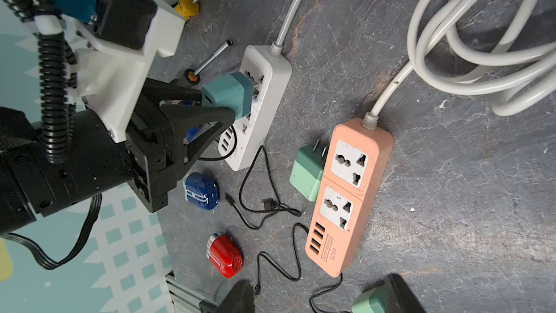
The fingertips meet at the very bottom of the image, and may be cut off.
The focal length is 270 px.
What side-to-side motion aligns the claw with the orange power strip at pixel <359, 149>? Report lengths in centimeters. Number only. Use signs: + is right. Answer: 3.6
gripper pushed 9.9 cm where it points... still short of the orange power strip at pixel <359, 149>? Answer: Yes
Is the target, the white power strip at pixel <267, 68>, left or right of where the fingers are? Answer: left
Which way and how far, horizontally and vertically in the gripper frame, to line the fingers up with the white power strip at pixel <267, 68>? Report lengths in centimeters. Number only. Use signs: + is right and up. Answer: -5.6, 2.9
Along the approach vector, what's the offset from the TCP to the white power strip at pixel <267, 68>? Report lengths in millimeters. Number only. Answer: 240
